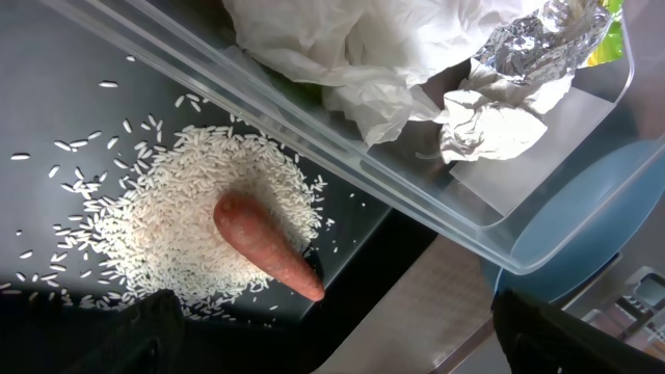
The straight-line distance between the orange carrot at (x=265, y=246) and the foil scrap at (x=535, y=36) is 17 cm.
